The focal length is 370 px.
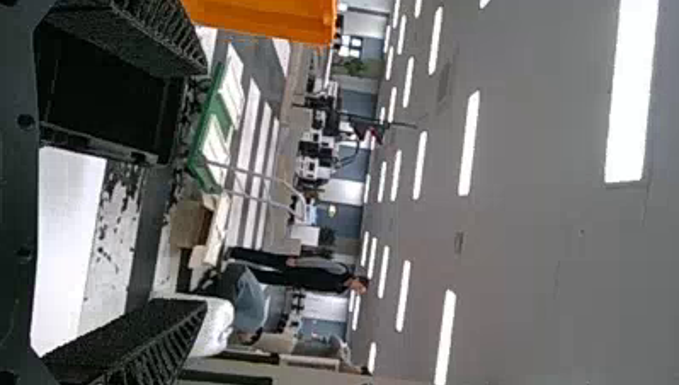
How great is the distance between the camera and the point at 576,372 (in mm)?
2194

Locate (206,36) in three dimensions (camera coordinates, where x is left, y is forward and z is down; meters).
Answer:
(0.996, 2.769, -1.174)

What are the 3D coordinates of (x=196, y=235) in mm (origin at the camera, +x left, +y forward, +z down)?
(1036, 2704, 315)

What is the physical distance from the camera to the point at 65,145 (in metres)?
0.296

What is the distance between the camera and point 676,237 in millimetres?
1665

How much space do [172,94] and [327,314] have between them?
39.043 feet

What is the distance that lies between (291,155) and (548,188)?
202.66 inches

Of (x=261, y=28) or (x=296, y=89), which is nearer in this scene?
(x=261, y=28)

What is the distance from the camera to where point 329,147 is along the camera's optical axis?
1015.6cm

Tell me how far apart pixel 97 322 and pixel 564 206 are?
2.938 metres

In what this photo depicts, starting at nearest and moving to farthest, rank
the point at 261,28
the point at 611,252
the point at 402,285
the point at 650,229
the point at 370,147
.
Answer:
the point at 261,28, the point at 650,229, the point at 611,252, the point at 402,285, the point at 370,147

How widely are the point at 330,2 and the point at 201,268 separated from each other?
3453 millimetres

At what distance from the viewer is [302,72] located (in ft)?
25.038

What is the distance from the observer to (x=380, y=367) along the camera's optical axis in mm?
7828

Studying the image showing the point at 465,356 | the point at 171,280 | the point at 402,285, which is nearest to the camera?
the point at 171,280

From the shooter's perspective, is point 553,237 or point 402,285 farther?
point 402,285

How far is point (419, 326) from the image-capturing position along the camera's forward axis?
18.260 ft

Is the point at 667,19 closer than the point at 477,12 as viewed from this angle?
Yes

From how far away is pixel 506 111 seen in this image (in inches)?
144.80

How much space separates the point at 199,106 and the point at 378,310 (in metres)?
6.935

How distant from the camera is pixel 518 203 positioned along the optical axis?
125.30 inches

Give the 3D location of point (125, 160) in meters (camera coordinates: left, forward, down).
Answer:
(0.216, 0.375, -0.032)

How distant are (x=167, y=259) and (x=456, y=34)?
5.352 meters
